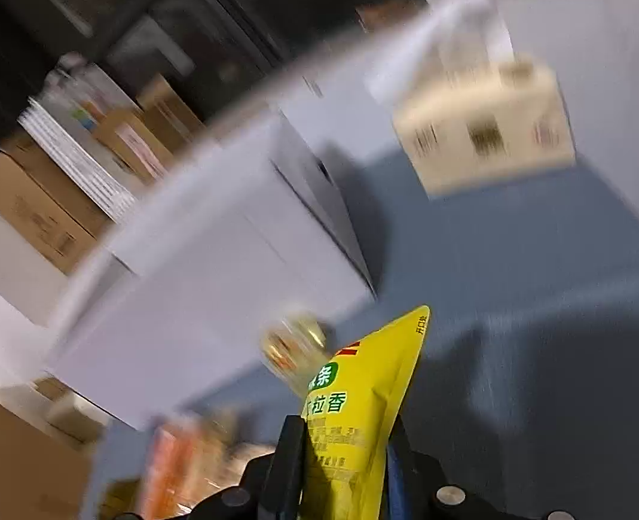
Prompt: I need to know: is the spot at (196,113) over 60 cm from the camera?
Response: Yes.

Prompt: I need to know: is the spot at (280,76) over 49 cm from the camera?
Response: Yes.

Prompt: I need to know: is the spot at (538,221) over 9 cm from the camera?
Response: Yes.

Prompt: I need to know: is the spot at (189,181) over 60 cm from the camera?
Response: No.

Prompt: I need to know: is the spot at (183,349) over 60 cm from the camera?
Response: No.

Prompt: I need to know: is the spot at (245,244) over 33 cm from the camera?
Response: No.

